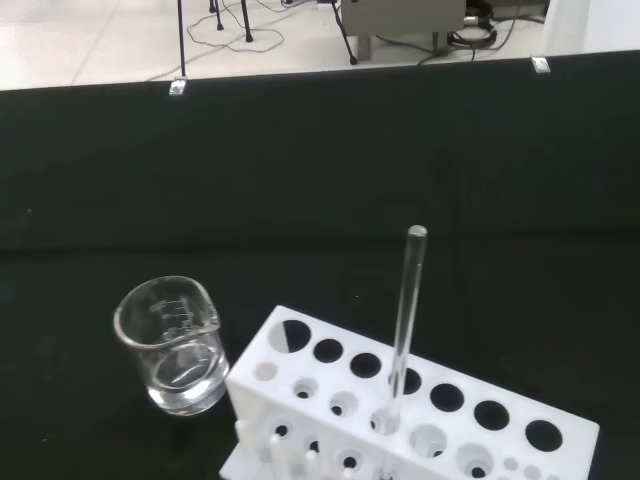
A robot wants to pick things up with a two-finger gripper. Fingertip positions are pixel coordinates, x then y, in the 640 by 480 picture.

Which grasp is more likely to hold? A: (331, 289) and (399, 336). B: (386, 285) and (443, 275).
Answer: B

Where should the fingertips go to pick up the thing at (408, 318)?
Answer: [[386, 264], [433, 298]]

